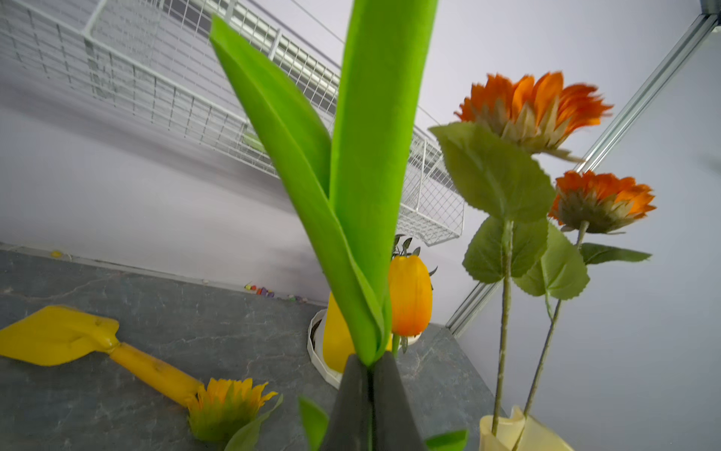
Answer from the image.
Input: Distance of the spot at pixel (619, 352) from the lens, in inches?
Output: It's 21.2 inches away.
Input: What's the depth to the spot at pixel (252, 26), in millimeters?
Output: I'd say 318 millimeters.
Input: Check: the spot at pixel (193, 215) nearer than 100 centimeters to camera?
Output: Yes.
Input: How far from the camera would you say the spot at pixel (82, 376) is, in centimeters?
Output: About 27.0 centimeters from the camera.
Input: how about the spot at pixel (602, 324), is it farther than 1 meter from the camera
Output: No.
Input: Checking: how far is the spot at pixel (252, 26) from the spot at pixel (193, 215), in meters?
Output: About 0.281 meters, straight-line.
